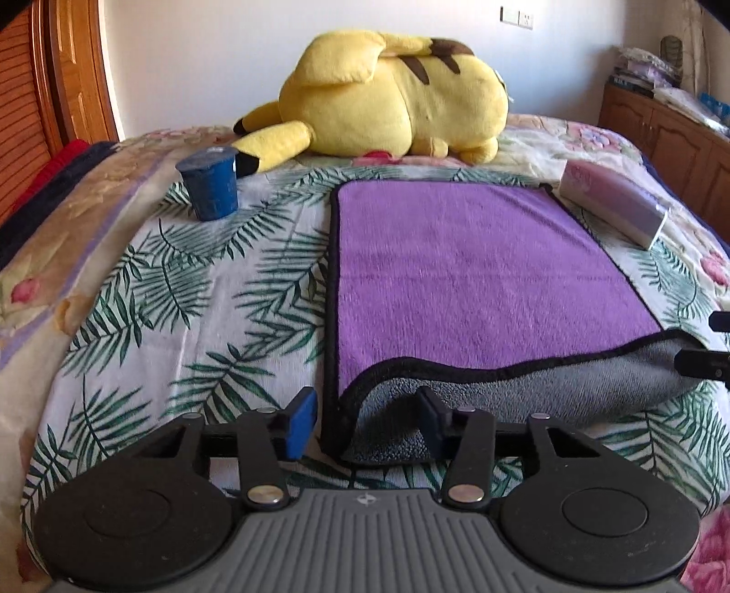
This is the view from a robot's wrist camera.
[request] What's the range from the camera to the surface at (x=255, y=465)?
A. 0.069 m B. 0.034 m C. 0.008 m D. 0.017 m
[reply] A
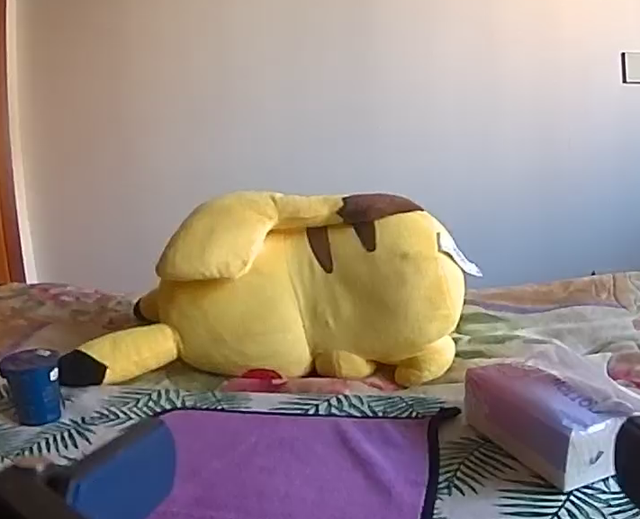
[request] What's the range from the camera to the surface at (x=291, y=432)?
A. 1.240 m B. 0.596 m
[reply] B
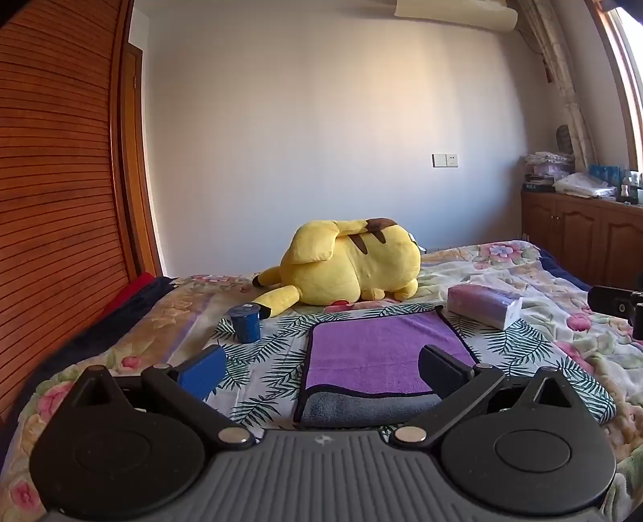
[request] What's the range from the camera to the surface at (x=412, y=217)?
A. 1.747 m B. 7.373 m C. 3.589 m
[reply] A
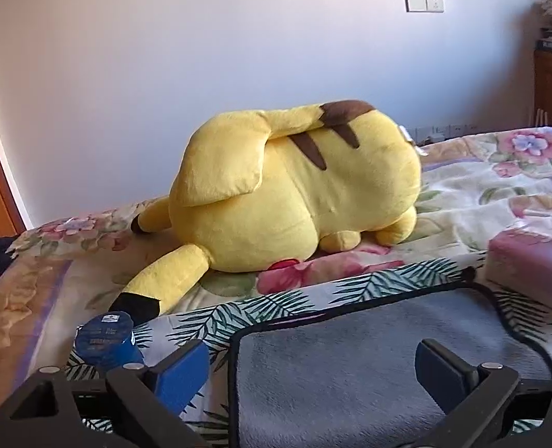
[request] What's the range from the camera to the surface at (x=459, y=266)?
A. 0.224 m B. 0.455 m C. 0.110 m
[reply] B
